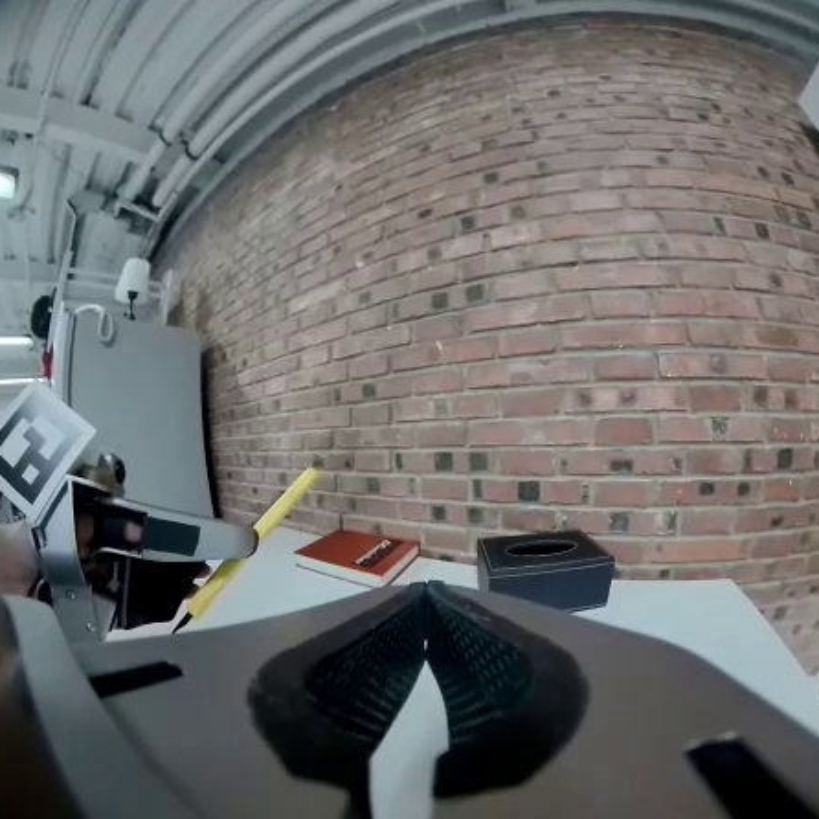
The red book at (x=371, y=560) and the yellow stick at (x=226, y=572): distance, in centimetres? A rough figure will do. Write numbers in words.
forty centimetres
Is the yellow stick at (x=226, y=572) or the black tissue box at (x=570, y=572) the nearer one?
the yellow stick
